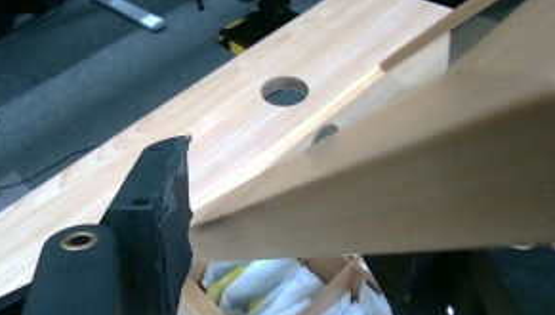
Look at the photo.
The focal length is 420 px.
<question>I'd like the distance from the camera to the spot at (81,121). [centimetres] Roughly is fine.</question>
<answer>about 141 centimetres</answer>
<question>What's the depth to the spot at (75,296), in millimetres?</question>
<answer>about 57 millimetres</answer>
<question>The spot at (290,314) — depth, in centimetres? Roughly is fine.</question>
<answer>about 22 centimetres</answer>
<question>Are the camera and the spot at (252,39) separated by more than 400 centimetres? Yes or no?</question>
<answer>no</answer>
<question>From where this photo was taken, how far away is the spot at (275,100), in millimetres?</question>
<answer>about 443 millimetres</answer>
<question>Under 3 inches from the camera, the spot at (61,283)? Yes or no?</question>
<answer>yes</answer>
